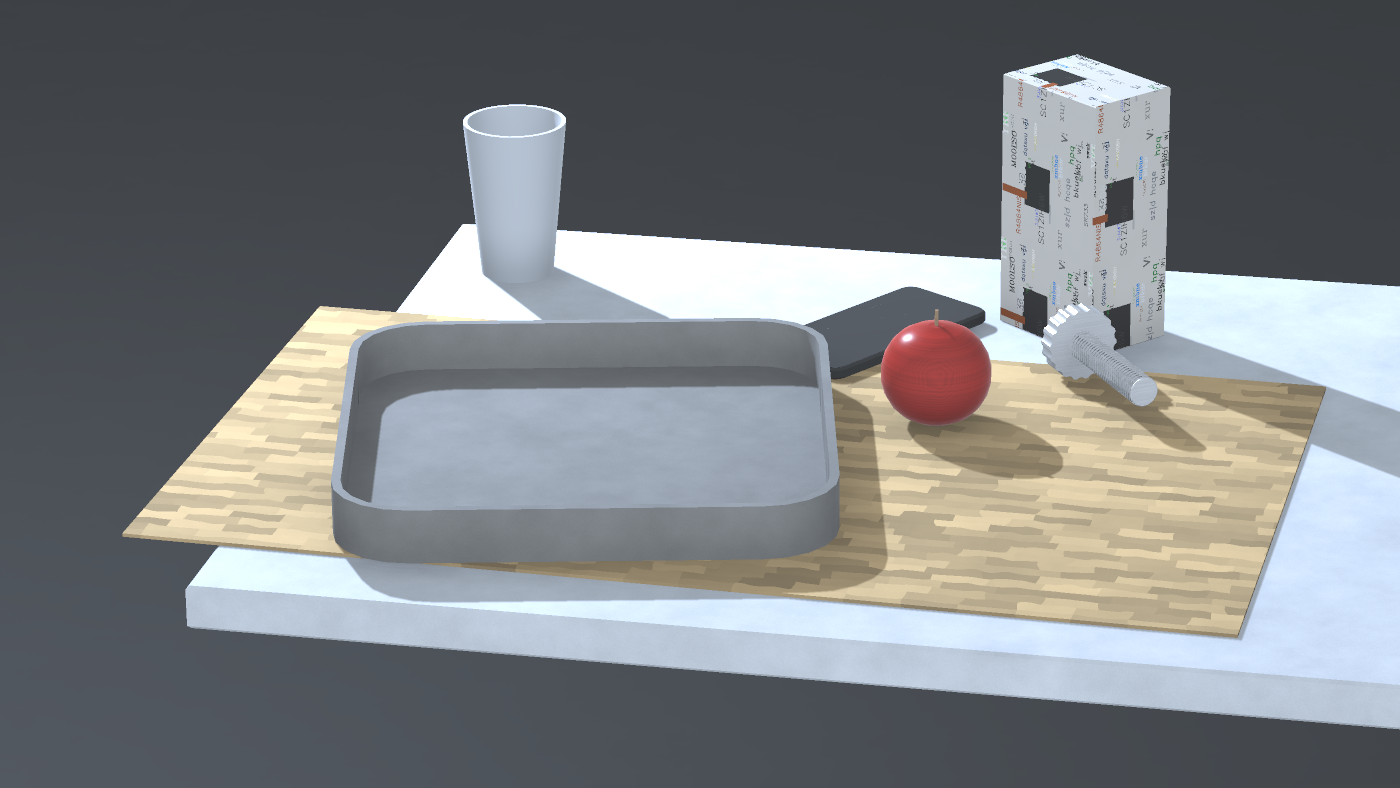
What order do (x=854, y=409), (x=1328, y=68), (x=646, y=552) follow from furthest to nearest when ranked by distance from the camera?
(x=1328, y=68) → (x=854, y=409) → (x=646, y=552)

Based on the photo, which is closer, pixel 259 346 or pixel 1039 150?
pixel 1039 150

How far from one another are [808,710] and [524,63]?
1852mm

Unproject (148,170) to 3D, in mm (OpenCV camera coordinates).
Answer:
(-624, -253, 5956)

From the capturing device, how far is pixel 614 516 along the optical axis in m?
3.146

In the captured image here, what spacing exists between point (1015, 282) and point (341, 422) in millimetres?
502

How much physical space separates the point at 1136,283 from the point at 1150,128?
0.349 feet

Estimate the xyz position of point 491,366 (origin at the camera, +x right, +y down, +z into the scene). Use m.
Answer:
(-0.136, -0.018, 3.443)

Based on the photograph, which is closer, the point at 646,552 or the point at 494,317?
the point at 646,552

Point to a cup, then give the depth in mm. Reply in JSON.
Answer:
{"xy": [515, 188], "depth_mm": 3574}

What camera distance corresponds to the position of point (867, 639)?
3053mm

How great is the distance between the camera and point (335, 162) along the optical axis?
5976 mm

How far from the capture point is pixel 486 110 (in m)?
3.613

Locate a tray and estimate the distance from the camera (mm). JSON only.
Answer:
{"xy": [586, 441], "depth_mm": 3325}

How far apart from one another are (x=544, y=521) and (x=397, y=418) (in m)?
0.247

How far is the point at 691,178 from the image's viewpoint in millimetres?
5916

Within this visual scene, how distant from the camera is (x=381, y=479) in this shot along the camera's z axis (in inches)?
128.73

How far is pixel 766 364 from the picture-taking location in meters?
3.443

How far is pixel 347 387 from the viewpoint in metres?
3.329
